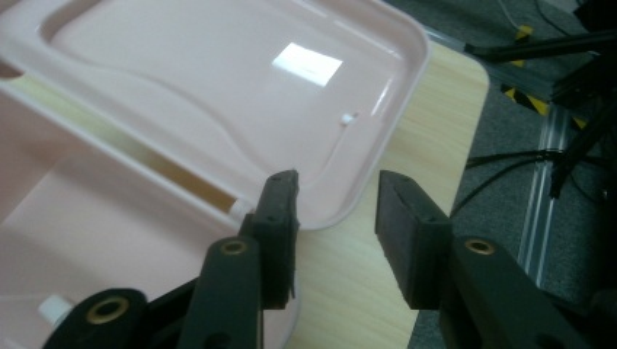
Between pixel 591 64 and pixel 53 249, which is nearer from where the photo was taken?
pixel 53 249

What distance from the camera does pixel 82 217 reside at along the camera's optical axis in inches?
9.84

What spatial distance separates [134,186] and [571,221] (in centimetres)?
116.3

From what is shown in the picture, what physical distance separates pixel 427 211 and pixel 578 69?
126.4cm

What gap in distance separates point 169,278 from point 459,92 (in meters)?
0.315

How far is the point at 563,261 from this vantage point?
90.6 cm

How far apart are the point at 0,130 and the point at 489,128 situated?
44.12 inches

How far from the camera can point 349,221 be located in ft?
0.886

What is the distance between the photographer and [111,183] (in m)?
0.258

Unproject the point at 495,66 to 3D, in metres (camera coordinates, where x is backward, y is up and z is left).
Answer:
(-1.060, 0.367, -0.633)

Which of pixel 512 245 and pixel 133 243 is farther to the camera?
pixel 512 245

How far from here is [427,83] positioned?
315mm

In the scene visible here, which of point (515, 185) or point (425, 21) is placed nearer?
point (515, 185)

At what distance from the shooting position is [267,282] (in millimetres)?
72

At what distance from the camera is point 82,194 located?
0.835ft

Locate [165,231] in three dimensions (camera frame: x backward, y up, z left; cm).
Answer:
(-25.3, -4.6, 11.5)

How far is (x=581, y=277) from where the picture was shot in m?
0.899

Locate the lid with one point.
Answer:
(219, 80)
